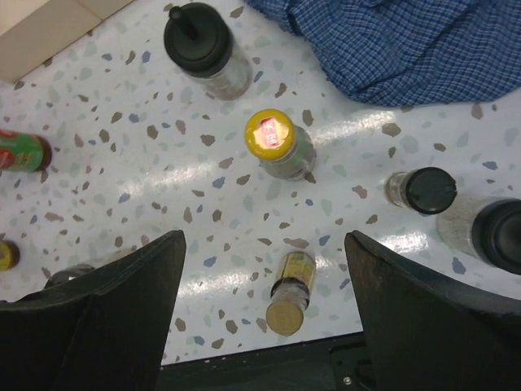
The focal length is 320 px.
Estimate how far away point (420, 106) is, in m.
0.366
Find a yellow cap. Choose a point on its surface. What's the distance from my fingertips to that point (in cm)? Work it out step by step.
Where the fingertips would meet: at (263, 239), depth ≈ 14.9 cm
Yellow cap: at (269, 132), depth ≈ 20.4 cm
Forward = object depth - fingertip depth = 20.4 - 14.9 = 5.5 cm
Right of the fingertips ≈ 0.3 cm
Down from the fingertips ≈ -6.1 cm
Straight-line distance = √(forward² + right² + down²) = √(5.5² + 0.3² + (-6.1)²) = 8.2 cm
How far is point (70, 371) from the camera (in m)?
0.066
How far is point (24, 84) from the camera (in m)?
0.451
